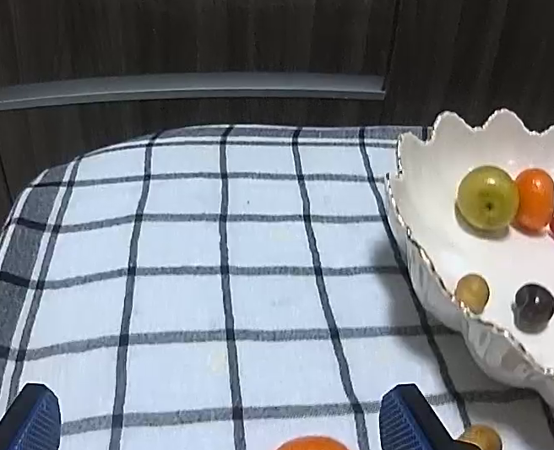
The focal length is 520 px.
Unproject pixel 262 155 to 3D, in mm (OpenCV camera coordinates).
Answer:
(-12, -58, 435)

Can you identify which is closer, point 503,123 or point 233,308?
point 233,308

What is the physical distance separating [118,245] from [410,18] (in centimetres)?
54.5

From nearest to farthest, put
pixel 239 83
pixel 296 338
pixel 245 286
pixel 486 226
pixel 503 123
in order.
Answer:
pixel 296 338
pixel 245 286
pixel 486 226
pixel 503 123
pixel 239 83

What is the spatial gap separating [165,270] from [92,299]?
5.0cm

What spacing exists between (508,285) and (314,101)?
1.560 feet

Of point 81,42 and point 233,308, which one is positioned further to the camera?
point 81,42

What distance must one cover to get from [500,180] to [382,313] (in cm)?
13.6

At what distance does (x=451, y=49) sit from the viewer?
713 millimetres

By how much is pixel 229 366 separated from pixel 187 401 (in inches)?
1.24

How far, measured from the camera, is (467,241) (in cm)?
36.3

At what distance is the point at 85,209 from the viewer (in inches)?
14.21

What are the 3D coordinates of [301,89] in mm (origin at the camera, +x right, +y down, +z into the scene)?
(38, -193, 720)

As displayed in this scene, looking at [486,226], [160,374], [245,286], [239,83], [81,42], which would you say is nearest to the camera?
[160,374]

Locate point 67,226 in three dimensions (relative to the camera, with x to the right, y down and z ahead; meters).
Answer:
(-0.146, 0.000, 0.344)

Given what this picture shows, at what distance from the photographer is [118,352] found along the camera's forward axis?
0.881 ft

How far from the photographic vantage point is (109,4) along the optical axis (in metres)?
0.604

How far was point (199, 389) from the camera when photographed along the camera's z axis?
0.257 meters

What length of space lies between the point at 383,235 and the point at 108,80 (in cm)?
48.0

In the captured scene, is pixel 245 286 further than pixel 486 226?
No

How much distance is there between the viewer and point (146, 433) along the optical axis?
232 millimetres

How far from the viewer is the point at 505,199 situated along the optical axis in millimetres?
350

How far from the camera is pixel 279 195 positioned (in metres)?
0.394
